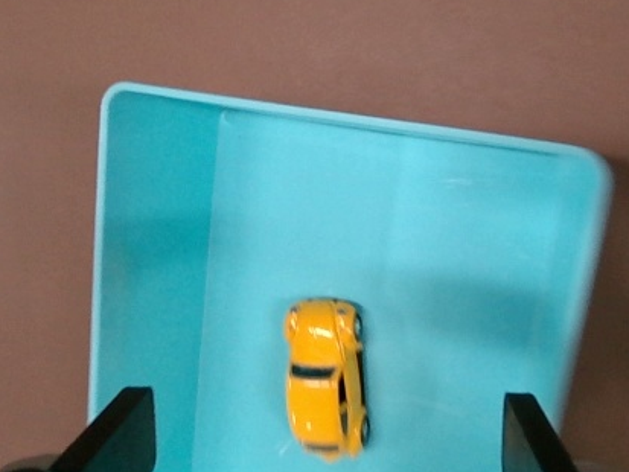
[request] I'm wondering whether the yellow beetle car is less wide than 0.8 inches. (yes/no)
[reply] No.
